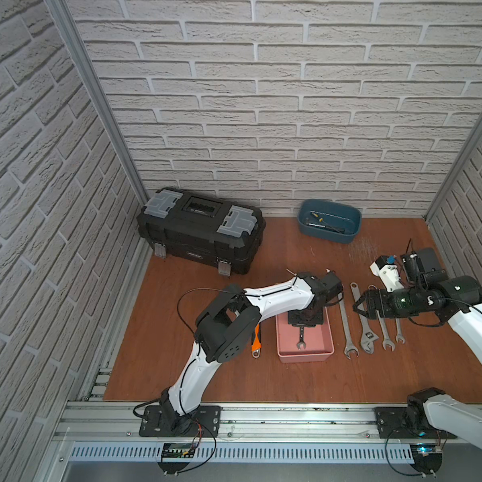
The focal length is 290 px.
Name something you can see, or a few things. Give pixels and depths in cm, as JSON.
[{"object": "black plastic toolbox", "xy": [239, 230], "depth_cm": 93.8}, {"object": "teal plastic bin", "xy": [333, 220], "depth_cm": 121.4}, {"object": "screwdriver in teal bin", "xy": [321, 219], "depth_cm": 120.3}]
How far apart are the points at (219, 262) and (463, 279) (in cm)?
70.7
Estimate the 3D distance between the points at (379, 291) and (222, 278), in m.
0.567
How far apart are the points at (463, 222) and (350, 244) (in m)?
0.404
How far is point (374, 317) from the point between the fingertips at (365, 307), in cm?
9.3
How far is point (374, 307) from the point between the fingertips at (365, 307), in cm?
9.6
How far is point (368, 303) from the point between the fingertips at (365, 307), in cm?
9.7
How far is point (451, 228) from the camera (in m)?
1.124
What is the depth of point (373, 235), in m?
1.169
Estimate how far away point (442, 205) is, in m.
1.174
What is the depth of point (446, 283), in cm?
52.0
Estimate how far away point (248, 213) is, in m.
0.989
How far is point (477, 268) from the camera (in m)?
0.971
